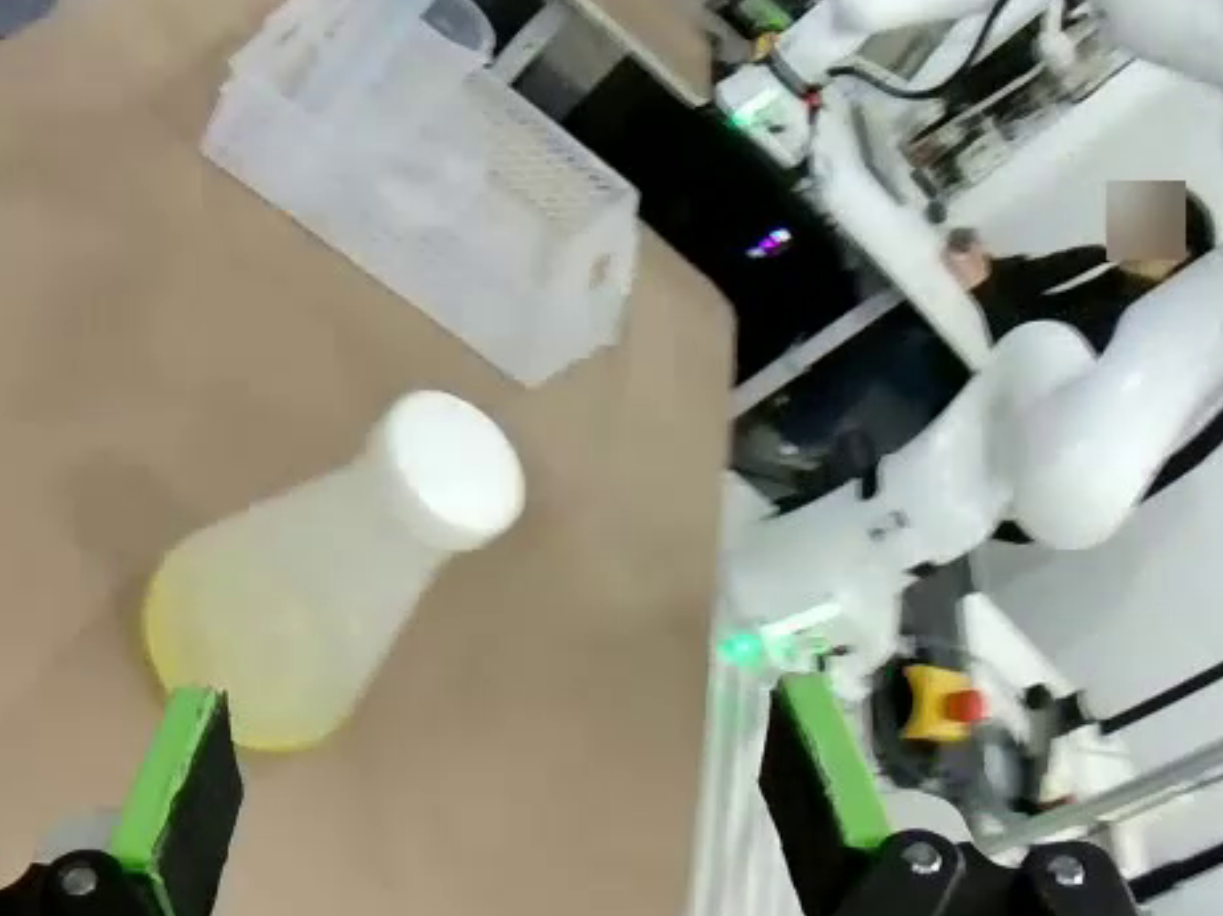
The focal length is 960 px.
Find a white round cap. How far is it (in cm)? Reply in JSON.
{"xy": [454, 468], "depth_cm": 30.3}
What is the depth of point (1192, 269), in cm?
61.1
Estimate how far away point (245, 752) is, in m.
0.381
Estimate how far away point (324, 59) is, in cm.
54.6
